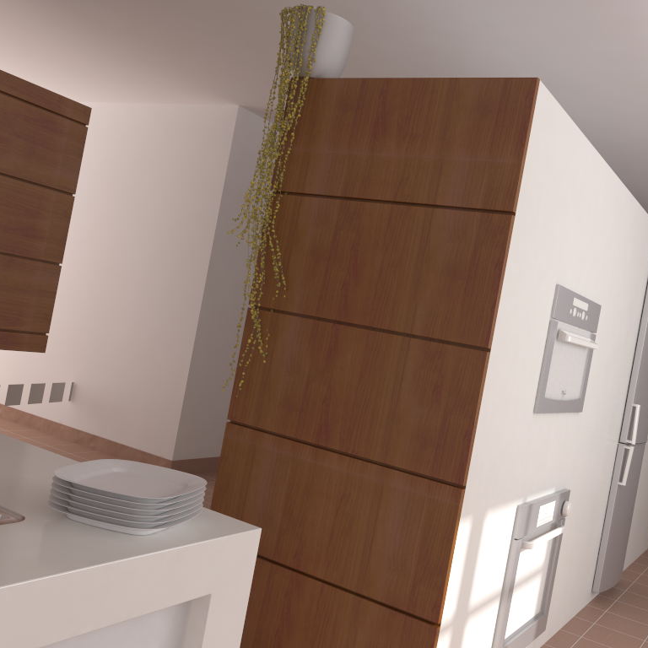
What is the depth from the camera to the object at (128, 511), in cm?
130.9
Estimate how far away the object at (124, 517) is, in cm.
130.9
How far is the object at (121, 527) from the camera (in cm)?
130.9
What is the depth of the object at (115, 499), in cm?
130.9
